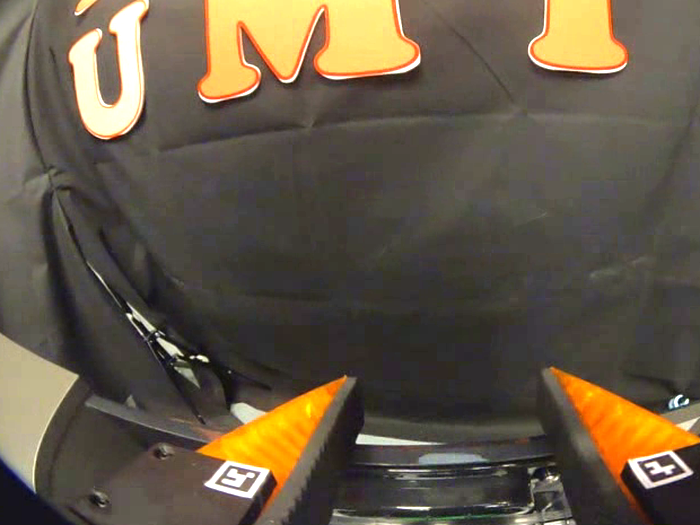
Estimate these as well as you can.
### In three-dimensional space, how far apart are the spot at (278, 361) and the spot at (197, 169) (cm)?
61.4 centimetres

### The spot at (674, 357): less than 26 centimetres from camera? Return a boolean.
False

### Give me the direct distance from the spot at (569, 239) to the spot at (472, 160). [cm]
24.0 centimetres

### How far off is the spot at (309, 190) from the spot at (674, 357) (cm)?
97.9 centimetres

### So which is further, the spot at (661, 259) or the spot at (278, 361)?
The spot at (278, 361)

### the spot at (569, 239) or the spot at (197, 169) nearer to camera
The spot at (569, 239)

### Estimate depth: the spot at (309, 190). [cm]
61.9 centimetres

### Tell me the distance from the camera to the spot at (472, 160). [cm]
51.8 centimetres

